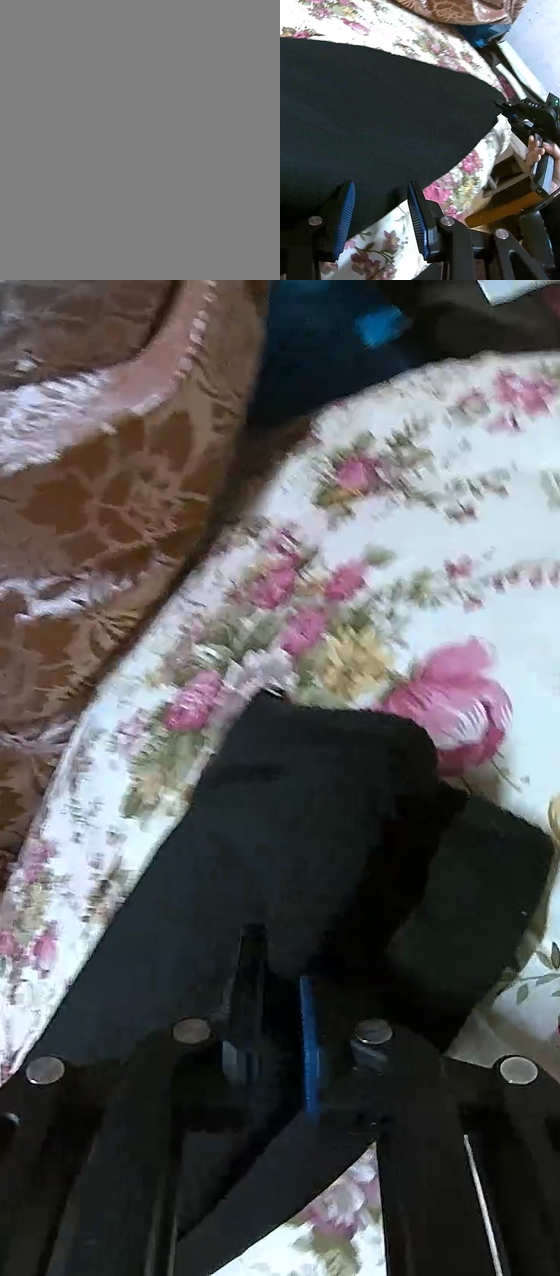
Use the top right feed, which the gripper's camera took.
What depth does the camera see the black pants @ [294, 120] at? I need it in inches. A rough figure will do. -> Around 5 in
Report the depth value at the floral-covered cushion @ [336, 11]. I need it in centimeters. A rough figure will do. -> Around 30 cm
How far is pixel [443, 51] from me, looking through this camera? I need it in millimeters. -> Around 542 mm
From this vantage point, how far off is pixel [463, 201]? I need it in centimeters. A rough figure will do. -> Around 25 cm
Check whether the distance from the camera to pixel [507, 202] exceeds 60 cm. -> Yes
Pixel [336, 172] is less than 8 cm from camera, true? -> No
